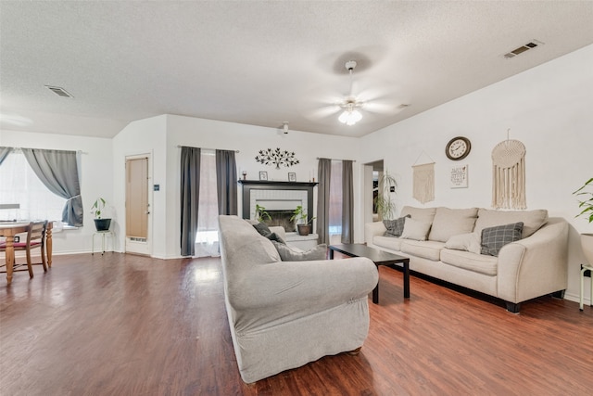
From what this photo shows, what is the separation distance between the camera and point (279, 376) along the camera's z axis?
5.21ft

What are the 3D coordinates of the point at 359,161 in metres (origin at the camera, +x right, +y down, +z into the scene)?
(1.61, -0.93, 6.35)

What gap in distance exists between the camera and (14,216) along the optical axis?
4.98 meters

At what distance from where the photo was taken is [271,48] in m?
2.59

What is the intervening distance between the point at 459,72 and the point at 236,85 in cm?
291

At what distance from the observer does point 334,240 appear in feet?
20.1

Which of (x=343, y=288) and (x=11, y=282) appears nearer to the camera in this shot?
(x=343, y=288)

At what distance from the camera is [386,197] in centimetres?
545

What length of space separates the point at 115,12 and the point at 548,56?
4399 mm

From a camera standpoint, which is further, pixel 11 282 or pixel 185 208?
pixel 185 208

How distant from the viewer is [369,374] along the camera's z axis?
1.60 meters

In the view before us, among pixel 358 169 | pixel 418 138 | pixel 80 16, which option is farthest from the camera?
pixel 358 169

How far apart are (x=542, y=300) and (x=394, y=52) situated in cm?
319

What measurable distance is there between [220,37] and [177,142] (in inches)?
113

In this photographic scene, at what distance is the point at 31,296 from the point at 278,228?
317 cm

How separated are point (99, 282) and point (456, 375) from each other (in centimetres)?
413

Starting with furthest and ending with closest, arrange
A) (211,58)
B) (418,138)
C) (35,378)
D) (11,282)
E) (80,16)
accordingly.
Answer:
1. (418,138)
2. (11,282)
3. (211,58)
4. (80,16)
5. (35,378)

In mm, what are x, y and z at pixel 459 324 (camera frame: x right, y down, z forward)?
(1476, 1143, 2240)

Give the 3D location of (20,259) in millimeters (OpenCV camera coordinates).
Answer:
(-5212, 1156, 4668)

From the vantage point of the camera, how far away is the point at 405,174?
4992 mm

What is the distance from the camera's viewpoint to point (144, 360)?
1.74 metres

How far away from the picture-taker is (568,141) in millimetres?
2752

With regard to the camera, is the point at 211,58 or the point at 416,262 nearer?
the point at 211,58
